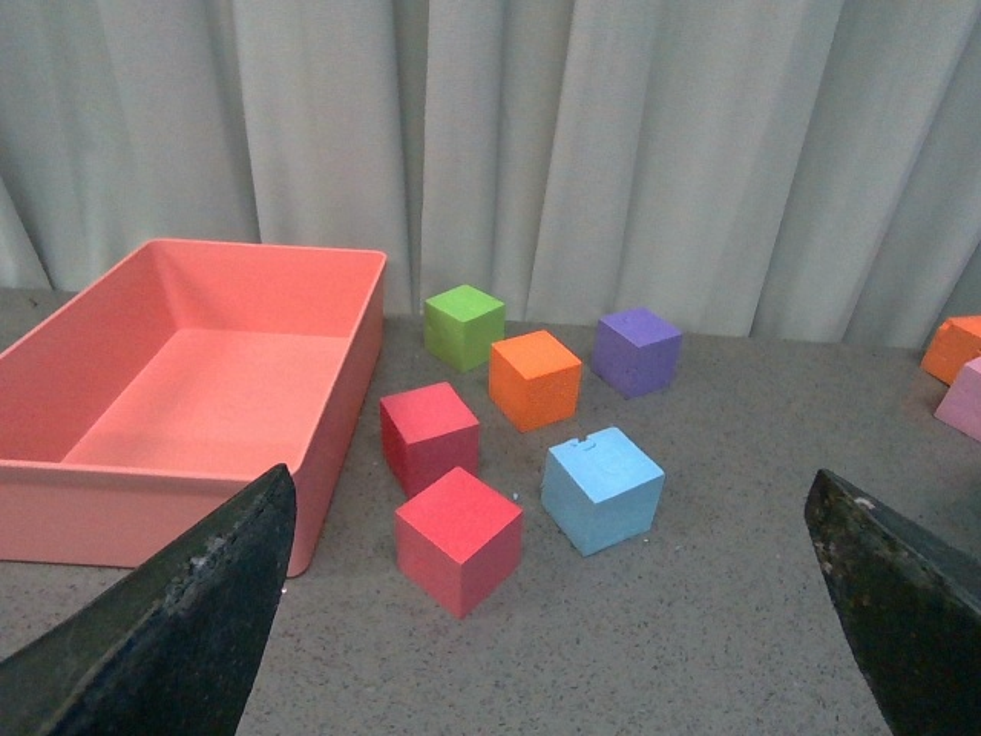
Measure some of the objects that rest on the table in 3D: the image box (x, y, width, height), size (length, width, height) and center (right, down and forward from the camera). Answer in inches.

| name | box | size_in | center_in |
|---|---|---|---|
| red cube | [395, 468, 128, 150] | [2.4, 2.3, 2.3] | [-0.8, 4.7, 15.7] |
| light blue cube | [541, 428, 124, 129] | [2.5, 2.4, 2.3] | [3.1, 3.7, 17.6] |

